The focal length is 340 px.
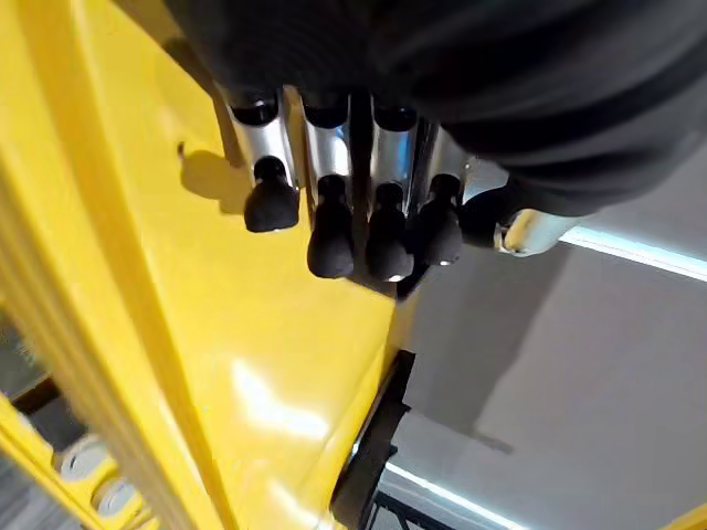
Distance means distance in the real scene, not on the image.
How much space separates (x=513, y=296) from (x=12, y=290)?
3.047ft

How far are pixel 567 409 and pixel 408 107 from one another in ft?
3.813

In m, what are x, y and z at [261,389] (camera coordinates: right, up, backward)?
(-0.058, -0.061, -0.200)

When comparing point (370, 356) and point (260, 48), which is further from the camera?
point (370, 356)

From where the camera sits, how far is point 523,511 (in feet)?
4.426

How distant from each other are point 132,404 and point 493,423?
122.8 centimetres

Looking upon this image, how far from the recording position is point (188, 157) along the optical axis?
0.391 ft

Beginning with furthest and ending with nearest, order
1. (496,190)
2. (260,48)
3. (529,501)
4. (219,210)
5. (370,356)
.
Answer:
(529,501) → (370,356) → (219,210) → (496,190) → (260,48)

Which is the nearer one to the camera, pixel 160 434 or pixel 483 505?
pixel 160 434

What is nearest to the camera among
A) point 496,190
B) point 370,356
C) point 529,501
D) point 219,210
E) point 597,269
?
point 496,190

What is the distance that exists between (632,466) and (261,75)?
1.396m

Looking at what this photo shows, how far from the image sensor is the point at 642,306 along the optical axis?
0.779m

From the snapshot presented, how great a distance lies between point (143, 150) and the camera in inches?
4.17

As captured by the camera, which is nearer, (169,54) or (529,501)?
(169,54)

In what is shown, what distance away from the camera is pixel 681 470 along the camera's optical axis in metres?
0.963

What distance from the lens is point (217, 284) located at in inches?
5.87

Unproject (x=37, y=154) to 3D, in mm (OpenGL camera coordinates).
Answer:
(-81, 33, -85)

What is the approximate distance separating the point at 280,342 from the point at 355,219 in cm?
10.8

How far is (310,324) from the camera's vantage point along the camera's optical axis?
0.230 m

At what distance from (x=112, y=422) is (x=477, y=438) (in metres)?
1.300

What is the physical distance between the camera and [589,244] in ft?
2.479

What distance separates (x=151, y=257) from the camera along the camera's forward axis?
0.120 meters

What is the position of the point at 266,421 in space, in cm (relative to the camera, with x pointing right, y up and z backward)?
(-5.9, -8.6, -21.8)
